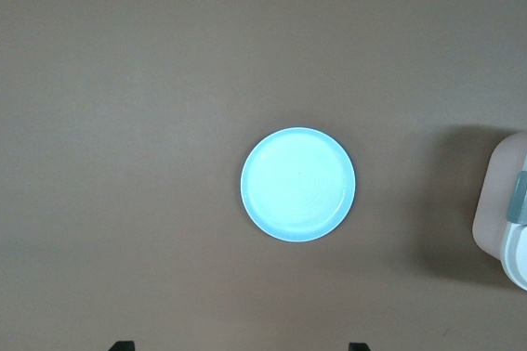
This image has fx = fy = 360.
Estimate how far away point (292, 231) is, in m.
0.610
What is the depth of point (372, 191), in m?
0.599
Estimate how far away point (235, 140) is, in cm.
59.6
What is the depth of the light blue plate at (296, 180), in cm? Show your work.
Physical span ≈ 18.5 cm
Opposite edges: (297, 127), (297, 240)
Apparent span = 240 − 127 = 113 px
Distance from the camera = focal length × physical span ÷ apparent span = 360 × 18.5 ÷ 113 = 58.9 cm
